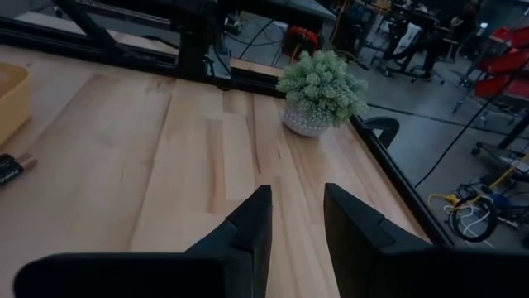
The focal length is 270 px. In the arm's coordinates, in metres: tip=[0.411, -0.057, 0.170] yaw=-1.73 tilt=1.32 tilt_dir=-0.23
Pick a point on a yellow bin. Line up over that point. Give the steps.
Yellow bin: at (15, 103)
Going straight down, the gripper lands: below the image
Offset right in the image ~ -0.268 m
Offset up in the image ~ 0.193 m
Image right, in the arm's axes = (cos(yaw), sin(yaw)) = (cos(-1.73), sin(-1.73)) = (-0.159, -0.987)
Image up, in the arm's axes = (-sin(yaw), cos(yaw)) = (0.987, -0.159)
Move = offset right * image right + offset up * image up = -0.268 * (-0.159, -0.987) + 0.193 * (0.987, -0.159) = (0.233, 0.234) m
Target = tip + move = (0.411, -0.057) + (0.233, 0.234) = (0.644, 0.177) m
Distance to move = sqrt(0.233**2 + 0.234**2) = 0.330 m
Lined up to begin with (within 0.02 m)? 0.330 >= 0.02, so no
